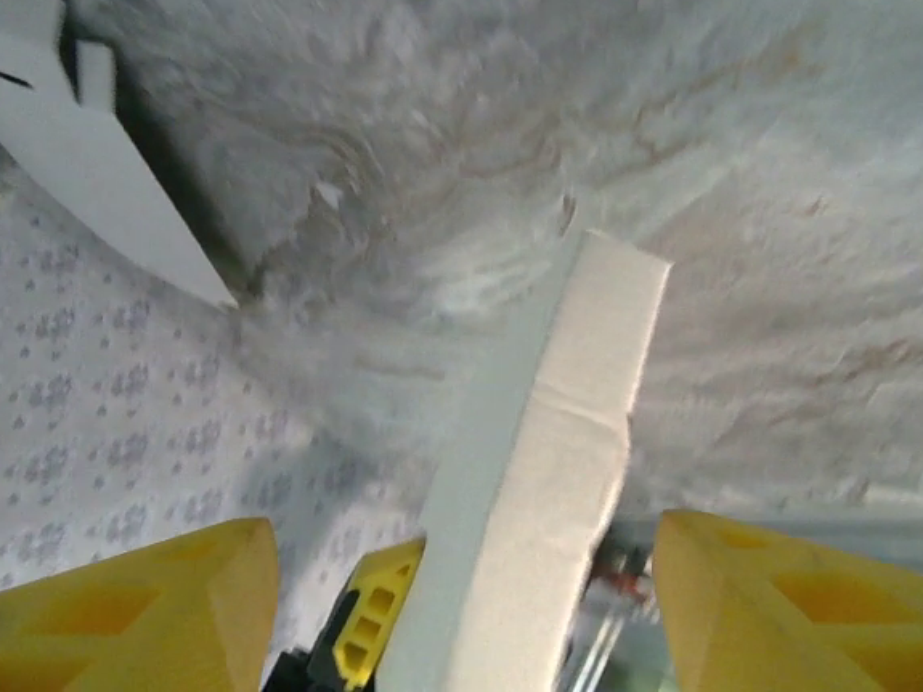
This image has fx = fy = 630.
(1) What's the along-axis gap between the gripper tips and the box at (561, 434), in cm?
Solution: 6.0 centimetres
(2) What about the blank at (58, 130), within 22 centimetres of the jaw tips?
Solution: nope
(3) Does the box at (561, 434) appear on the left or right relative to the tool tip?
Solution: right
